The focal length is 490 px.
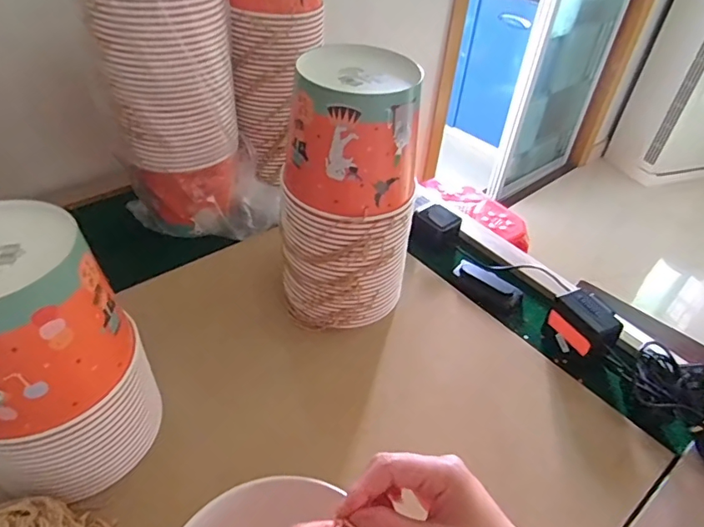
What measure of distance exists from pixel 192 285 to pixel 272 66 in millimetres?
345

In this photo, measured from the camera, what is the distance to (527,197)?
2510mm

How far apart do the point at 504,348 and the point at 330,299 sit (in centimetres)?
23.2

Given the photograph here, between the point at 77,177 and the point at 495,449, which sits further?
the point at 77,177

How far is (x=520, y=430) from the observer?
1.792ft

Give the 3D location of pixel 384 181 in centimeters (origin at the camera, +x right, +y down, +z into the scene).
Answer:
(3.5, -8.6, 51.7)

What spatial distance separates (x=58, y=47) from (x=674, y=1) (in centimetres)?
236.1

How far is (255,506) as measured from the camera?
1.427 feet

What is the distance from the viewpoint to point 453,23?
4.494 feet

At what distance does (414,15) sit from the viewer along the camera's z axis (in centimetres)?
137.6

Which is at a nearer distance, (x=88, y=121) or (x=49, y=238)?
(x=49, y=238)

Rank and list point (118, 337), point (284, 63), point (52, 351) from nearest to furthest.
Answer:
point (52, 351), point (118, 337), point (284, 63)

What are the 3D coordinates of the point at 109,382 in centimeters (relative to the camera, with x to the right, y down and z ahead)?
(-20.9, 10.3, 42.5)

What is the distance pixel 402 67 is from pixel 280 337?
1.201 feet

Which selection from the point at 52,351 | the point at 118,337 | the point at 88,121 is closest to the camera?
the point at 52,351

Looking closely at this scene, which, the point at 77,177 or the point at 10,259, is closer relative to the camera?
the point at 10,259

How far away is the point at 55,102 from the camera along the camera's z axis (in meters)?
0.797

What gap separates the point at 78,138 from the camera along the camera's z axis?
33.20 inches

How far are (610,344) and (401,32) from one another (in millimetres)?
1148

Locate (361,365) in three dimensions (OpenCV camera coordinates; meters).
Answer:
(0.012, 0.125, 0.602)

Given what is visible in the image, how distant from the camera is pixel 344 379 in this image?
594 mm

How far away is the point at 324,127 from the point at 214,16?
0.858ft

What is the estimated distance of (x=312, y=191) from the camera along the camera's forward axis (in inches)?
20.79
